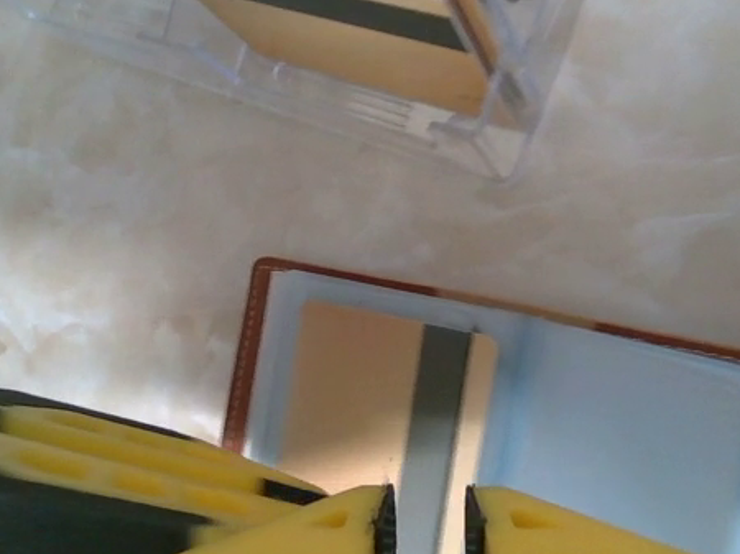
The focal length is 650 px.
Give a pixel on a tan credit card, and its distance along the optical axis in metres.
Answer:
(347, 398), 0.166 metres

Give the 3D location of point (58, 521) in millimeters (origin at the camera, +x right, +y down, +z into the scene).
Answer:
(-36, 28, 78)

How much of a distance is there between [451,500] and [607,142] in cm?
9.3

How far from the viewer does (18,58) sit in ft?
0.864

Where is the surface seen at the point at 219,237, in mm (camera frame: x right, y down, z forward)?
(-47, -12, 208)

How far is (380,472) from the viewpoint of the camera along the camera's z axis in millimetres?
161

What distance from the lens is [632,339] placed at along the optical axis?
0.138m

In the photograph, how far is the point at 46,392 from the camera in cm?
24.5

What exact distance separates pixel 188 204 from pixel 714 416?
16.5 cm

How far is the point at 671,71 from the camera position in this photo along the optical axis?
0.144m

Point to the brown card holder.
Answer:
(691, 421)

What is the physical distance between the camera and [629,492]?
133mm

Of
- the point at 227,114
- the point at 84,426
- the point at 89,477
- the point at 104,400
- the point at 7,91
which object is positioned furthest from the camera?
the point at 7,91

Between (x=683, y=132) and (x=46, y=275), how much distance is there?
0.220m

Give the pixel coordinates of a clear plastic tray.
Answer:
(536, 117)

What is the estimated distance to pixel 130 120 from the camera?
0.231 meters

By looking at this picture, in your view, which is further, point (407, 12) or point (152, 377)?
point (152, 377)

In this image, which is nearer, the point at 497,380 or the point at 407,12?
the point at 407,12

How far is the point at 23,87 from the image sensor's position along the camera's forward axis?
261 mm

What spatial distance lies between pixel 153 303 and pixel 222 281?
0.098 ft
